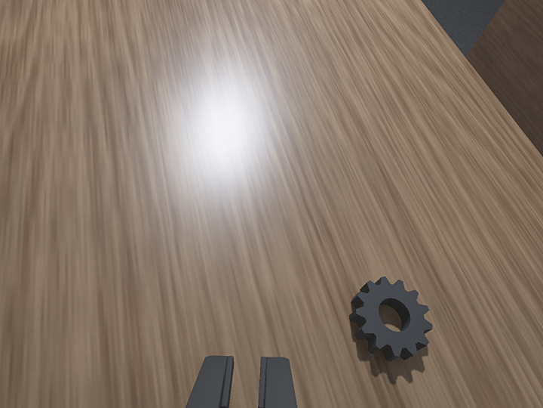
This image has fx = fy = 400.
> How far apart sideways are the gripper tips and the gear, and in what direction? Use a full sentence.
The lateral shift required before the jaws line up with the gear is 6.7 cm right.
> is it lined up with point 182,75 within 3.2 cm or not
No.
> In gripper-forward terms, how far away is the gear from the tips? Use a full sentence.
Depth-wise, along the approach, the gear lies in front of the fingers by 5.0 cm.
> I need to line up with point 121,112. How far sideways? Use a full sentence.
The side offset from the fingertips to point 121,112 works out to 8.0 cm left.
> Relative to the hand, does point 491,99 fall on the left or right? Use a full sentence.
With respect to the fingers, point 491,99 is located on the right.
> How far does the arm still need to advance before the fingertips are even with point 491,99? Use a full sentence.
Depth-wise, along the approach, point 491,99 lies in front of the fingers by 22.8 cm.
